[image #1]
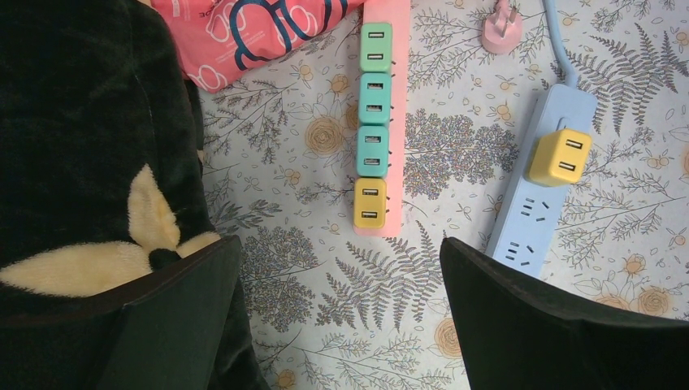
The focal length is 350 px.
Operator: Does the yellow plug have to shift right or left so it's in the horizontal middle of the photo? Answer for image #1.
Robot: left
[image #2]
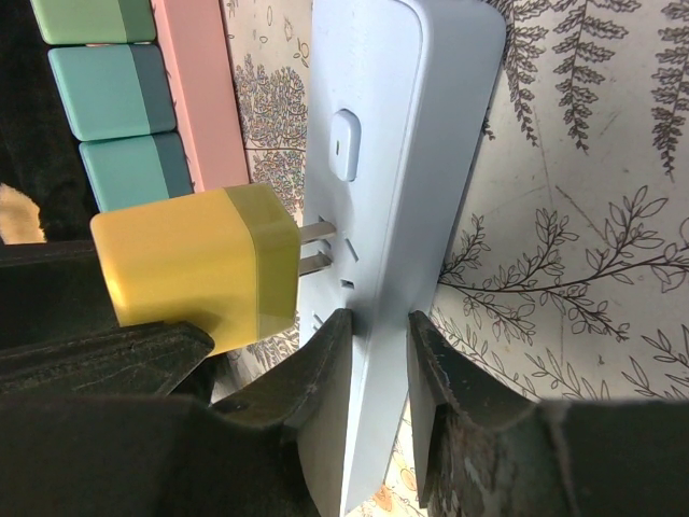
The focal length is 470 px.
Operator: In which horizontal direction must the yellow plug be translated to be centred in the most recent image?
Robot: right
